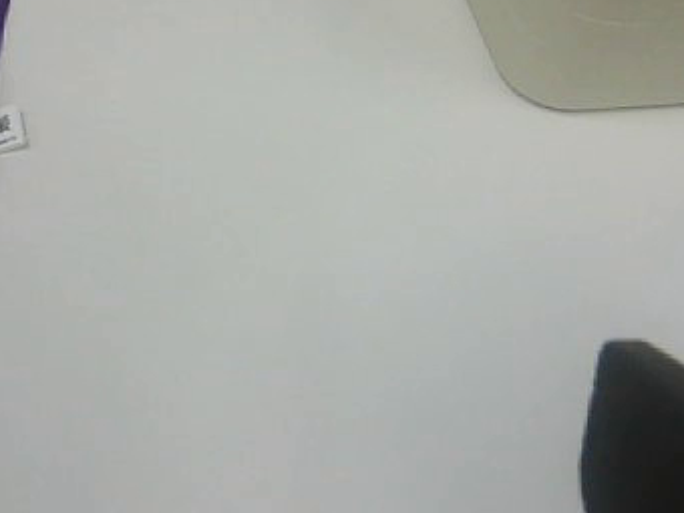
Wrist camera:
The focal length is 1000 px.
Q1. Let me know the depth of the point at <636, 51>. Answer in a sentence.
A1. The distance between the lens and the point at <636, 51> is 0.460m.

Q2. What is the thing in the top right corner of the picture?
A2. It is a flat-looking beige object with a rounded corner, only partly in view.

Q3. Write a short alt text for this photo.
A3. A mostly empty white surface with a few objects partly visible at the edges.

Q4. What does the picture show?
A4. It shows a plain white surface with a beige, round-cornered object at the top right, a dark gripper part at the bottom right, and a small white tag with a printed black code and a bit of purple at the left edge.

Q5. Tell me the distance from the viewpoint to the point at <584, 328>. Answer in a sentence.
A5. The distance from the camera to the point at <584, 328> is 0.424m.

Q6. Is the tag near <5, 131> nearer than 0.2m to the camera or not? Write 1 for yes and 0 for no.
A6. 0

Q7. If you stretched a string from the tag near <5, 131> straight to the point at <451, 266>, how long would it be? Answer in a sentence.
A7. The distance of the tag near <5, 131> from the point at <451, 266> is about 0.205m.

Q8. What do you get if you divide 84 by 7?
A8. 84 divided by 7 is 12.

